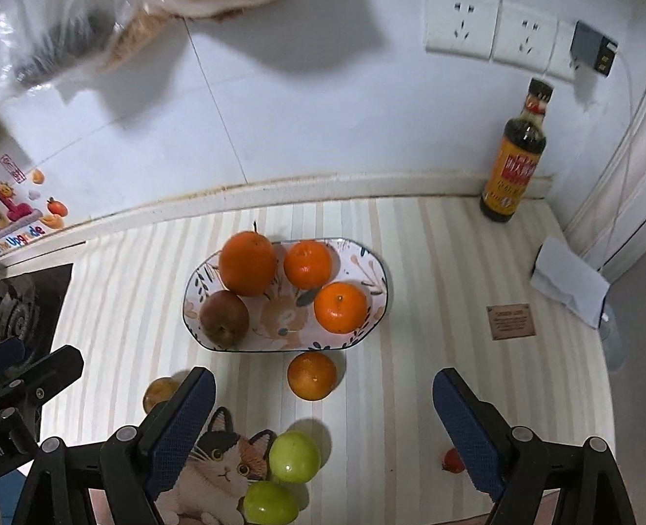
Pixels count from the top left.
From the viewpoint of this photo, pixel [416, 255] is 42.3 centimeters away.
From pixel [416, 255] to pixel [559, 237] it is 28.7 centimeters.
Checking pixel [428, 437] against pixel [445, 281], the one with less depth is pixel [428, 437].
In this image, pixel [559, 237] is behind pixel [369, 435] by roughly 11.0 centimeters.
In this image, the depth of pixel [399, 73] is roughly 31.3 centimeters.
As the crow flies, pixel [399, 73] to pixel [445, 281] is 28.4 centimeters.
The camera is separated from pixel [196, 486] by 28.0 centimeters.
